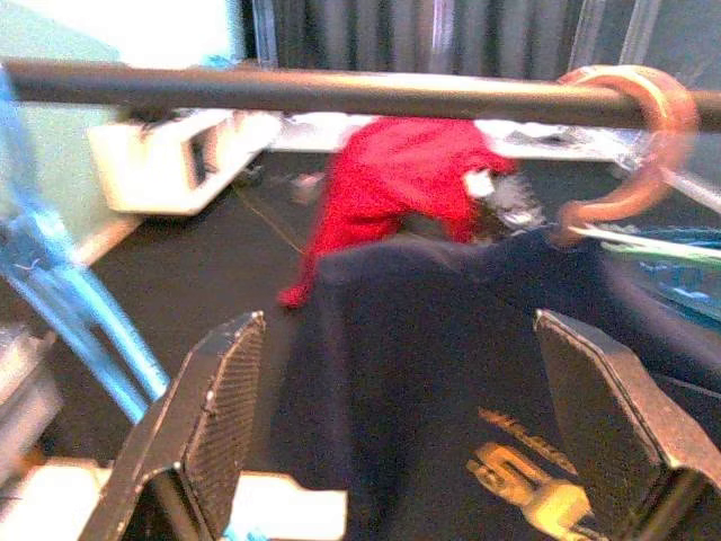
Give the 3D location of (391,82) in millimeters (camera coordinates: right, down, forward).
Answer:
(15, -92, 231)

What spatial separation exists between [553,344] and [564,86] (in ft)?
0.560

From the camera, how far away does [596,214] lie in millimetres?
208

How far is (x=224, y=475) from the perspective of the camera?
80 millimetres

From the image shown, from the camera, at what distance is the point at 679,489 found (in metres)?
0.066

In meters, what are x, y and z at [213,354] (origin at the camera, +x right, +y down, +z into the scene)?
(-0.029, 0.018, 0.088)

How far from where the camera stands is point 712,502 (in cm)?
6.4

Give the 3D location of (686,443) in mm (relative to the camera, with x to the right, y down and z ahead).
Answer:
(49, 27, 68)

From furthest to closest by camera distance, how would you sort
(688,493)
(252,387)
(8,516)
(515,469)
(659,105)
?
(8,516), (515,469), (659,105), (252,387), (688,493)

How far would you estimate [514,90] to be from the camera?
222 mm

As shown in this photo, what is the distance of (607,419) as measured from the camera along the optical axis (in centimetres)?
8.0

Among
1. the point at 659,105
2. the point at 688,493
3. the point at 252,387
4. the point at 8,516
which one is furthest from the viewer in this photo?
the point at 8,516

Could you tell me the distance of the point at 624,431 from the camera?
0.075 m

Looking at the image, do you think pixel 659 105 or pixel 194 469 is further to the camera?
pixel 659 105

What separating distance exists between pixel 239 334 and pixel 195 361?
0.012 meters

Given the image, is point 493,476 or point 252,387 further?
point 493,476

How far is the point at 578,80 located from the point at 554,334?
0.590 ft

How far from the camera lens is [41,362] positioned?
936 millimetres

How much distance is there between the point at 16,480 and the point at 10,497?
3.8cm

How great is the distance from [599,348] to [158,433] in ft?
0.265

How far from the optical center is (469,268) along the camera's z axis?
27.7cm
